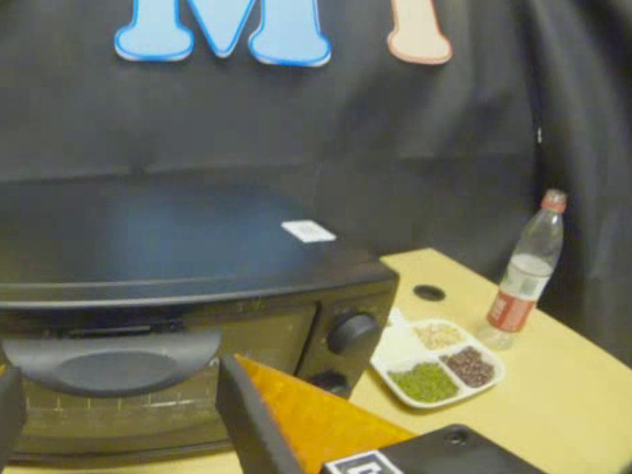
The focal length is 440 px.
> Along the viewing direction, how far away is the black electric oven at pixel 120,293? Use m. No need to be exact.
0.24 meters
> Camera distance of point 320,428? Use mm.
116 millimeters
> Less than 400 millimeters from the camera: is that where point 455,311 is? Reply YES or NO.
NO
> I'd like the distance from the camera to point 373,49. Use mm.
750 millimeters
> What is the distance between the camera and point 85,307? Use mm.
219 millimeters
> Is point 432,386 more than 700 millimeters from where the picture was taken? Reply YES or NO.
NO
